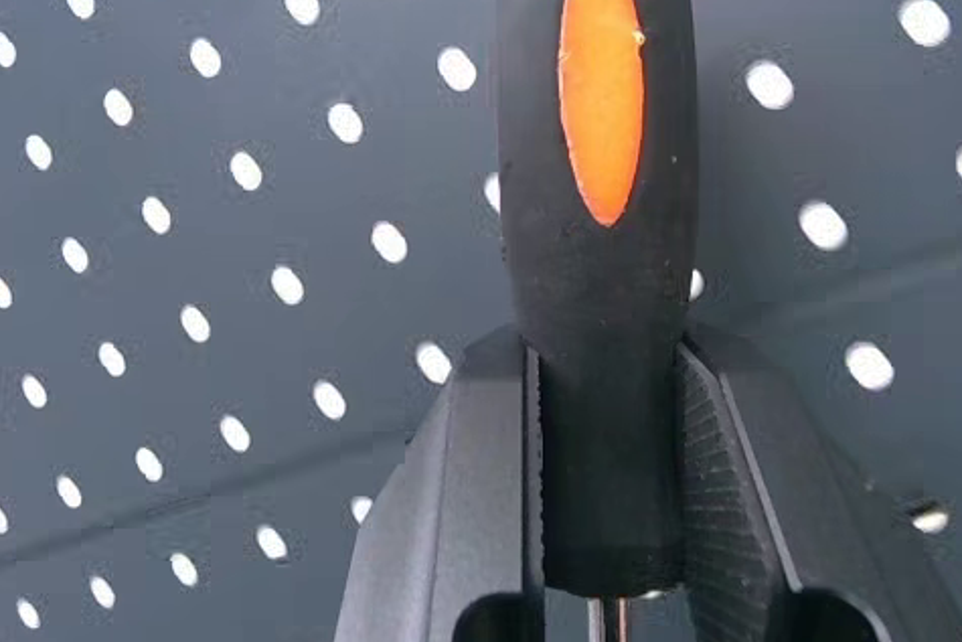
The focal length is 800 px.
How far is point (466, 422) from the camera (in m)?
0.073
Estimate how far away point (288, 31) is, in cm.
15.1
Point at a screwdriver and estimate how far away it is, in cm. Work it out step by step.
Pixel: (594, 167)
Edge pixels: (516, 303), (688, 298)
Size in the image = √((688 − 516)² + (303 − 298)²) = 172 px
Real size ≈ 1.8 cm
Distance = focal length × real size / size in the image = 800 × 1.8 / 172 = 8.4 cm
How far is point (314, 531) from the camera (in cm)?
15.4
